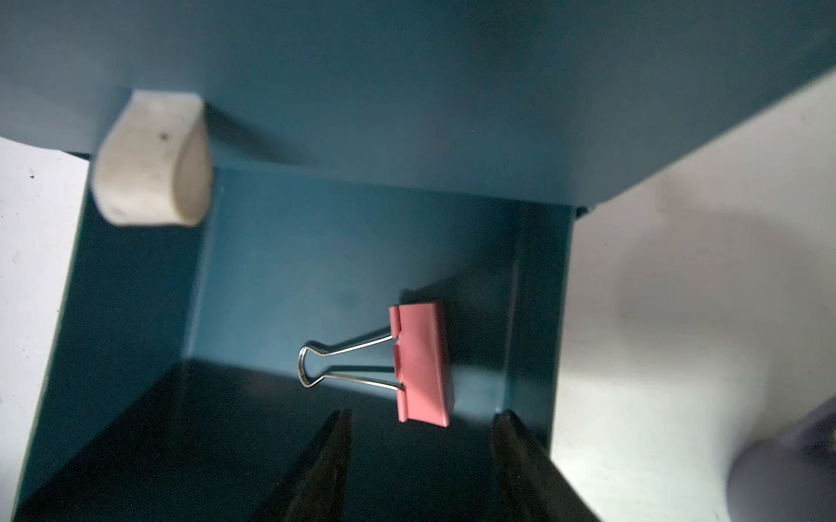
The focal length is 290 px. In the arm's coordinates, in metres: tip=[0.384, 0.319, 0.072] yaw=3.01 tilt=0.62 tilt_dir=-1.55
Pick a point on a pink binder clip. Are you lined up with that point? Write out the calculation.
Pink binder clip: at (422, 386)
Where the gripper would land if lowered vertically: (429, 390)
Offset right in the picture ≈ -0.003 m
Offset up in the picture ≈ 0.002 m
Picture right, in the arm's axes = (cos(yaw), sin(yaw)) = (cos(3.01), sin(3.01)) = (-0.991, 0.131)
Picture up, in the arm's axes = (-sin(yaw), cos(yaw)) = (-0.131, -0.991)
Move = offset right · picture right + offset up · picture up = -0.003 · (-0.991, 0.131) + 0.002 · (-0.131, -0.991) = (0.003, -0.002) m
New position = tip + move = (0.384, 0.319) + (0.003, -0.002) = (0.387, 0.317) m
Distance to move = √(0.003² + (-0.002)²) = 0.004 m
Lined up (within 0.02 m)? 0.004 < 0.02, so yes
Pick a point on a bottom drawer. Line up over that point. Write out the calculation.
Bottom drawer: at (178, 417)
Where the gripper would land if lowered vertically: (429, 390)
Offset right in the picture ≈ -0.141 m
Offset up in the picture ≈ -0.023 m
Picture right, in the arm's axes = (cos(yaw), sin(yaw)) = (cos(3.01), sin(3.01)) = (-0.991, 0.131)
Picture up, in the arm's axes = (-sin(yaw), cos(yaw)) = (-0.131, -0.991)
Move = offset right · picture right + offset up · picture up = -0.141 · (-0.991, 0.131) + (-0.023) · (-0.131, -0.991) = (0.143, 0.004) m
New position = tip + move = (0.384, 0.319) + (0.143, 0.004) = (0.527, 0.323) m
Distance to move = √(0.143² + 0.004²) = 0.143 m
Lined up before moving (within 0.02 m)? 0.143 ≥ 0.02, so no
